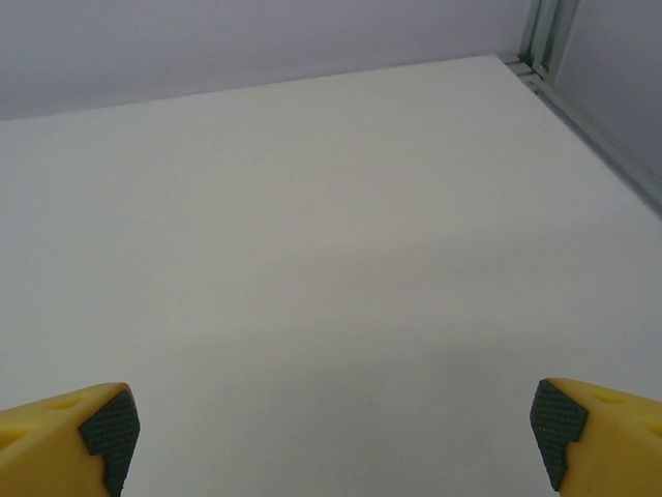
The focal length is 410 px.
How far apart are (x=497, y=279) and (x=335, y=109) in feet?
0.722

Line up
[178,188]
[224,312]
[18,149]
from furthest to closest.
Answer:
1. [18,149]
2. [178,188]
3. [224,312]

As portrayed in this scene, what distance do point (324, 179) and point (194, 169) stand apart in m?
0.105

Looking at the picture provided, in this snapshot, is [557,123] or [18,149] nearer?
[557,123]

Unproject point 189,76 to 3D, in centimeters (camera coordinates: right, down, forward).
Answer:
(-15.7, -18.8, 43.9)

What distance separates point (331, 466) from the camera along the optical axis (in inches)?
6.33

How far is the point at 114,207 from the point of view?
0.290 m

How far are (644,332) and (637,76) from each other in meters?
0.254

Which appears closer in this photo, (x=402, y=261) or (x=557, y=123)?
(x=402, y=261)

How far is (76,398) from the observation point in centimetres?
8.2

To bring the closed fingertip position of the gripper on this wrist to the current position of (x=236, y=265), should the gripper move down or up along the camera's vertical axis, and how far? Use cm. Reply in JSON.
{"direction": "up", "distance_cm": 2.5}

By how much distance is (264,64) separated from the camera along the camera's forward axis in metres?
0.430

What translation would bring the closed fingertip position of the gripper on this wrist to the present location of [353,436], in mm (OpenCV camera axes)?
(7, 43, 74)

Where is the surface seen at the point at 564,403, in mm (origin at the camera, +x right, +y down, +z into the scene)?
(48, 32, 83)

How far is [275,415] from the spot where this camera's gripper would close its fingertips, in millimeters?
95

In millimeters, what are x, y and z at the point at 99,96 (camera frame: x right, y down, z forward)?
(-261, -169, 448)

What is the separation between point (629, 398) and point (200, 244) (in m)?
0.229

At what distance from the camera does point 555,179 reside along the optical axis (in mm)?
269

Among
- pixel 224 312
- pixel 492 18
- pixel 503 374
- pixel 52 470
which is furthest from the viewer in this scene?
pixel 492 18

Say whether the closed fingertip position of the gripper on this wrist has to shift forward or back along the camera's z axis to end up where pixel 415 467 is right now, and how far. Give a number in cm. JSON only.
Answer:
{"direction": "forward", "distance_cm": 6.4}

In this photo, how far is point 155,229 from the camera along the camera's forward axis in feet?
0.886

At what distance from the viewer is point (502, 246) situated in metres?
0.232

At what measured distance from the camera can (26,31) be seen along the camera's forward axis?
15.69 inches

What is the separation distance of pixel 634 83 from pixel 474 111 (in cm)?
13.4

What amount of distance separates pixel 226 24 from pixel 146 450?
385 mm

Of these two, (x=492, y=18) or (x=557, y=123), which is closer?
(x=557, y=123)

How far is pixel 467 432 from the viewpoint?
0.540 feet
